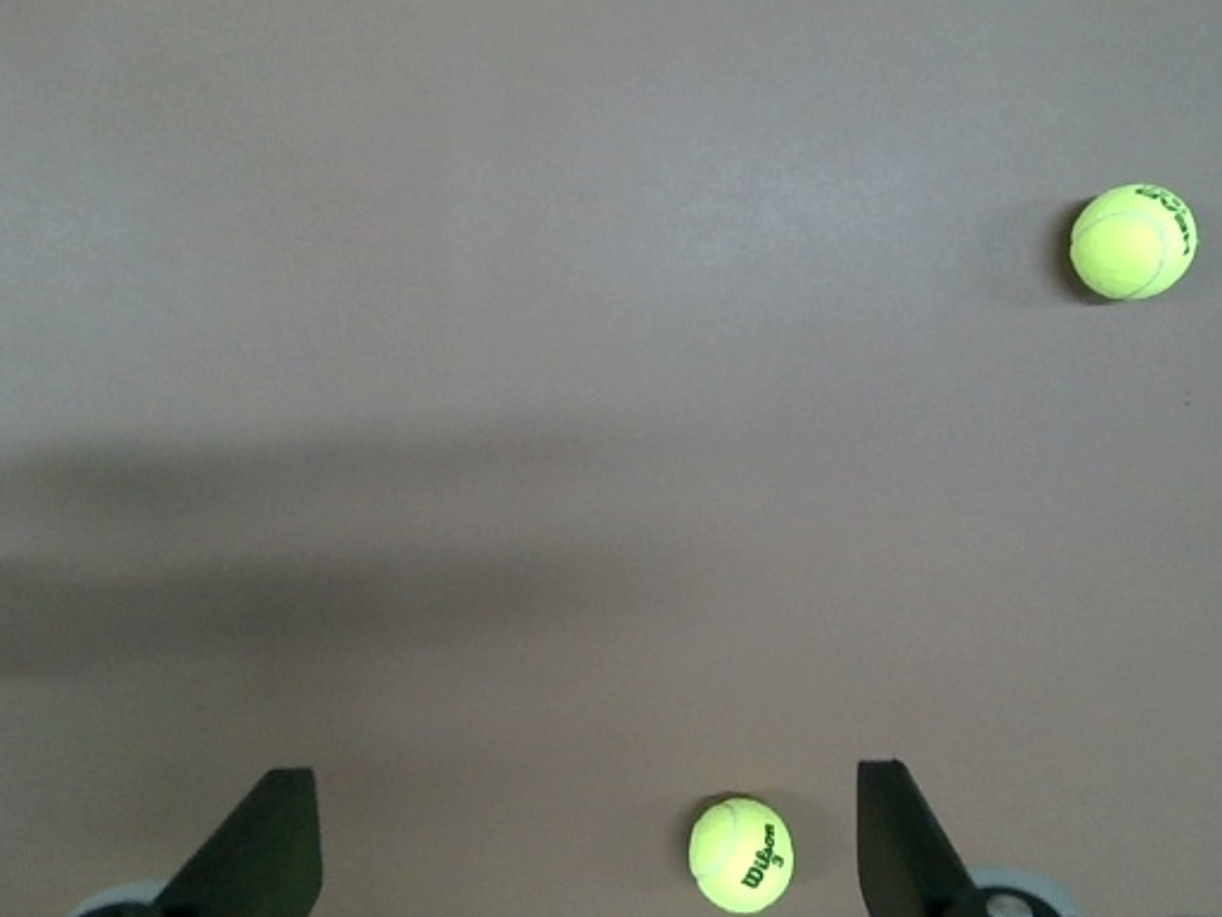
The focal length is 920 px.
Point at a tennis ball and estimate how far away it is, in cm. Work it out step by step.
Position in the image: (1135, 233)
Endpoints: (1134, 186), (1134, 299)
Size in pixels = 299 - 186 = 113 px
True size: about 6.5 cm
Depth = focal length * true size / size in pixels = 920 * 6.5 / 113 = 52.9 cm
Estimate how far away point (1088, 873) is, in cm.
63.2
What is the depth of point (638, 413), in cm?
58.4
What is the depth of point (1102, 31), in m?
0.548
